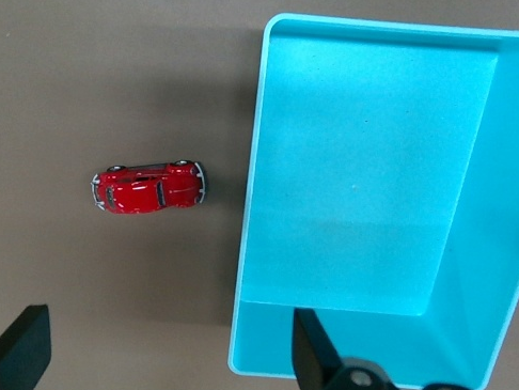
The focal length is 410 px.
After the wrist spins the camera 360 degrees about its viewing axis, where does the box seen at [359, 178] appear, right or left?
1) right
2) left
1)
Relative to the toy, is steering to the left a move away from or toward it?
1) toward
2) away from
1)
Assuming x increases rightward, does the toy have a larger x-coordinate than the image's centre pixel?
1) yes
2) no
2)
